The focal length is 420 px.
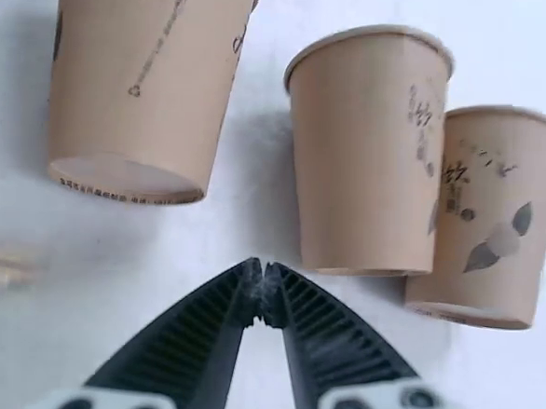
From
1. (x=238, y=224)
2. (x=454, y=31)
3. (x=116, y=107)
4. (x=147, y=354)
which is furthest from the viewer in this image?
(x=454, y=31)

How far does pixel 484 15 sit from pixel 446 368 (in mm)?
309

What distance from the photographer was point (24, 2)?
186mm

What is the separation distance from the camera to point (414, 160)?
16.9 cm

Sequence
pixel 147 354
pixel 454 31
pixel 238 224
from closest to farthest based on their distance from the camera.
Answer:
pixel 147 354 → pixel 238 224 → pixel 454 31

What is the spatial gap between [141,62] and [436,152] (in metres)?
0.121

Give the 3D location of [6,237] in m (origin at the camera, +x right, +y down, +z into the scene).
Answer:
(-0.097, 0.012, 0.155)

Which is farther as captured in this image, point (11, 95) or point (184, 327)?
point (11, 95)

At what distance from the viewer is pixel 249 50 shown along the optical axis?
237 mm

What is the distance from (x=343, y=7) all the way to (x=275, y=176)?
0.143 meters

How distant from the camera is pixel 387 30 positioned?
16.5 centimetres

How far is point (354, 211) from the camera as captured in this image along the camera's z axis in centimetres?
16.8

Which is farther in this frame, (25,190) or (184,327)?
(25,190)

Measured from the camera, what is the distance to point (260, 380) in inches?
7.13

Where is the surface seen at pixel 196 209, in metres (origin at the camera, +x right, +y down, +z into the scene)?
(-0.035, 0.002, 0.192)

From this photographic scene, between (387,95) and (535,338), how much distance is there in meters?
0.201

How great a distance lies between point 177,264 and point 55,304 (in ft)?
0.155

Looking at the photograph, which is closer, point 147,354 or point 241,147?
point 147,354

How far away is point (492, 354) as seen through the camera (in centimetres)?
24.3

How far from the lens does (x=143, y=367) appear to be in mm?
90

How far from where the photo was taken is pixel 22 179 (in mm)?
164

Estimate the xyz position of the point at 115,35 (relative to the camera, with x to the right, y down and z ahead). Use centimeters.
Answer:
(-5.2, -5.6, 14.2)

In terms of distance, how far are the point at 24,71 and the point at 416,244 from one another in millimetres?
176
